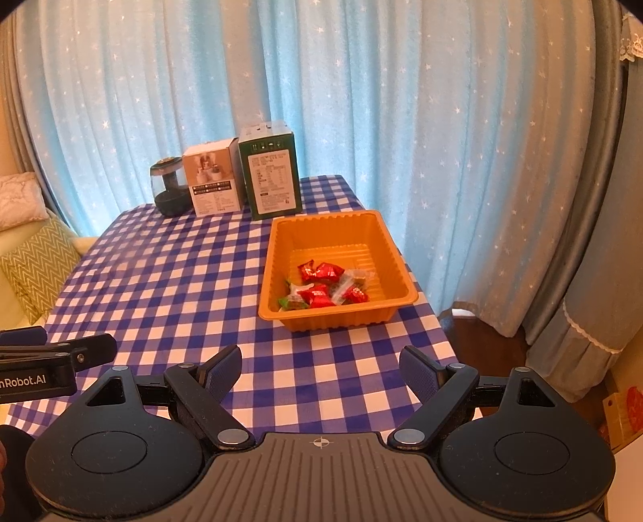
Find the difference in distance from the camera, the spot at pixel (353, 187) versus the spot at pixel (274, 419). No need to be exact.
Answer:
Around 670 mm deeper.
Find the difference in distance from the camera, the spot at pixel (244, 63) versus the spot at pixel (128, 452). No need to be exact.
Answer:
Around 652 mm deeper.
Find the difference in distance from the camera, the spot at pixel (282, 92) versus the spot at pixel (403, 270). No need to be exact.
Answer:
Around 416 mm deeper.
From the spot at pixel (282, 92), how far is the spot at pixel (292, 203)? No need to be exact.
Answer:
Estimated: 454 mm.
